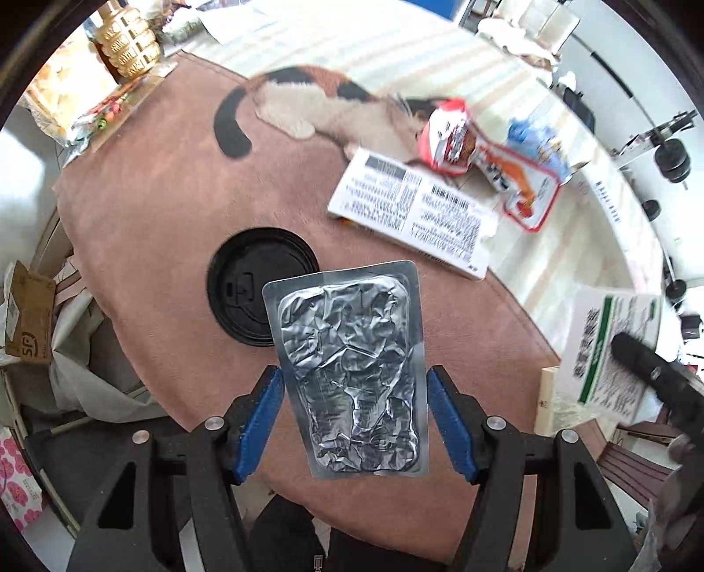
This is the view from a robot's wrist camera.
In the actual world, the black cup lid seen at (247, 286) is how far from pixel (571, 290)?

around 0.352 m

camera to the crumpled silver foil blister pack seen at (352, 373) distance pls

around 0.113 m

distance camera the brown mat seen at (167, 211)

around 0.218 m

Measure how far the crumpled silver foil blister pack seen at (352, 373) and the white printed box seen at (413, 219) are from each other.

around 0.164 m

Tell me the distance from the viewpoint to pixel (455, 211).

around 0.235 m

